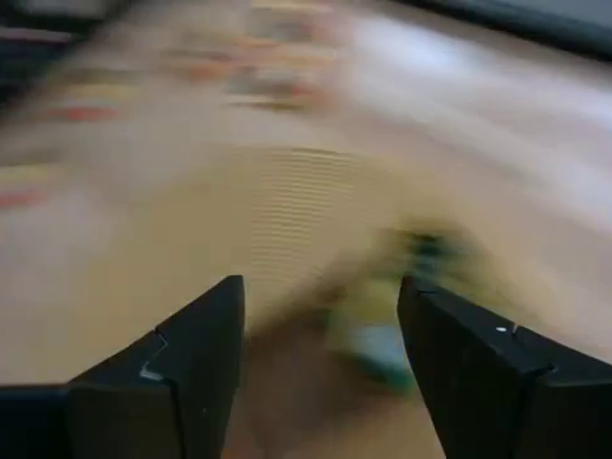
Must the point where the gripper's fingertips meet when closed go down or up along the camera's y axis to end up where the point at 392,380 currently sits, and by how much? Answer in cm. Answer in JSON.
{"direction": "down", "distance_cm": 7.5}

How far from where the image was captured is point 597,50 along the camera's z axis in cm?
34.1

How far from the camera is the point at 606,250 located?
27.9 cm

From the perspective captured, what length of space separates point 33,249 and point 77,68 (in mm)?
242

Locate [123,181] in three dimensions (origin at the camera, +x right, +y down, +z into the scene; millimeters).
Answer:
(-171, -45, 382)

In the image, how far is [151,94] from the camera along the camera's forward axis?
433 millimetres

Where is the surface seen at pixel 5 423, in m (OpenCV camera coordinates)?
(-0.026, 0.017, 0.035)

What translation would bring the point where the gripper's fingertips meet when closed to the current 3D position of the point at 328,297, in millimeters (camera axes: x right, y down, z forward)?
(9, 30, 184)

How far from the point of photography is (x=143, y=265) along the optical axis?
0.33 metres

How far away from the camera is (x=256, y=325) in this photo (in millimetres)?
293

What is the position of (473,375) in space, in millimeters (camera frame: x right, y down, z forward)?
(29, 25, 73)

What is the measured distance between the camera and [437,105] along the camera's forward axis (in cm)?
36.0

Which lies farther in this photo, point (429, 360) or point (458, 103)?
point (458, 103)

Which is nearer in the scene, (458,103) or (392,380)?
(392,380)

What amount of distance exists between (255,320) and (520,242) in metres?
0.19

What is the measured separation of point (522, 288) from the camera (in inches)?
10.88

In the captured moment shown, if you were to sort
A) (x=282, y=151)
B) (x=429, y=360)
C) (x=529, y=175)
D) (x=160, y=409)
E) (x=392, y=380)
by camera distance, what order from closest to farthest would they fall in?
1. (x=160, y=409)
2. (x=429, y=360)
3. (x=392, y=380)
4. (x=529, y=175)
5. (x=282, y=151)

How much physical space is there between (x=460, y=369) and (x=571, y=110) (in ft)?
1.10

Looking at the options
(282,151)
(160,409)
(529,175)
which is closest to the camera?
(160,409)

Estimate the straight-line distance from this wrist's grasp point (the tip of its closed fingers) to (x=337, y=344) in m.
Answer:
0.18

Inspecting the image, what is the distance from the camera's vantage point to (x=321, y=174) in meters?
0.35

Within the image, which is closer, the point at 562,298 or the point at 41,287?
the point at 562,298

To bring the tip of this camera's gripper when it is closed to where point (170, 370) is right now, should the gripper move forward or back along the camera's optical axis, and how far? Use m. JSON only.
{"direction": "back", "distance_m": 0.049}

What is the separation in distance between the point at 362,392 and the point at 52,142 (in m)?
0.40

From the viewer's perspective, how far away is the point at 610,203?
293mm

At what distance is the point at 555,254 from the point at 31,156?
483mm

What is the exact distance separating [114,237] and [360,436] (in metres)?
0.25
